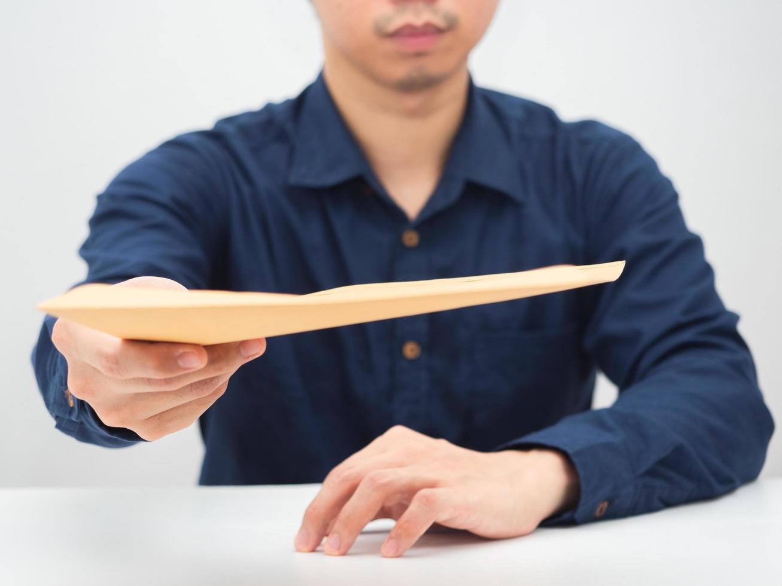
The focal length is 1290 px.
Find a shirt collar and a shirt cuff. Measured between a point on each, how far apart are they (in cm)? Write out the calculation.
Shirt collar: at (349, 160), depth: about 114.5 cm
Shirt cuff: at (589, 467), depth: about 88.7 cm
Difference in the image plane: about 29.3 cm
Depth difference = 114.5 - 88.7 = 25.8 cm
Straight-line distance = sqrt(difference in the image plane^2 + depth difference^2) = sqrt(29.3^2 + 25.8^2) = 39.0 cm
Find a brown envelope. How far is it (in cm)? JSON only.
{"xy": [300, 312], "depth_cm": 64.4}
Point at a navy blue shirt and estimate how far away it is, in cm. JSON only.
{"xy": [471, 354], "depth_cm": 113.8}
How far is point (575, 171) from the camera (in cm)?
119.0
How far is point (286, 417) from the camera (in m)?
1.140
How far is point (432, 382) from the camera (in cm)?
113.2
